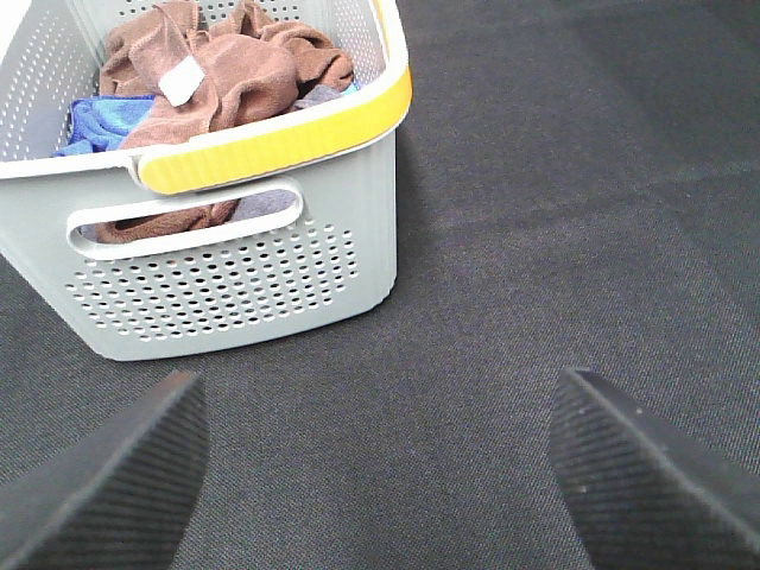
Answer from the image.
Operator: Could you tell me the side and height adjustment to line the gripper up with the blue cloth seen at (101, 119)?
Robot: Left: 21.6 cm, then up: 0.9 cm
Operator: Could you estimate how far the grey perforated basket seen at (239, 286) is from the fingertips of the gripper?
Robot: 26.4 cm
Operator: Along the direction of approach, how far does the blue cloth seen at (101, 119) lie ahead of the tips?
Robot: 38.4 cm
